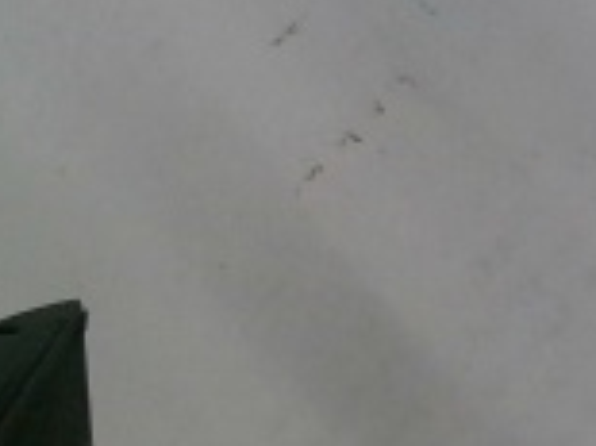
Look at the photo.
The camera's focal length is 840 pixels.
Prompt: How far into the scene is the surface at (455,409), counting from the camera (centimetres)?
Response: The surface at (455,409) sits about 19.0 cm away.

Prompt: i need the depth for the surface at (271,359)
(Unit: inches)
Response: The surface at (271,359) sits about 7.5 in away.

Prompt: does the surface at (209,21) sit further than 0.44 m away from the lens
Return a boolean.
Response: False

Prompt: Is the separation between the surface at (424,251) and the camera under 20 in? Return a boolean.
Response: True

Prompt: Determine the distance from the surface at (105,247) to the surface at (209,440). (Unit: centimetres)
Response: Just about 5.0 cm.

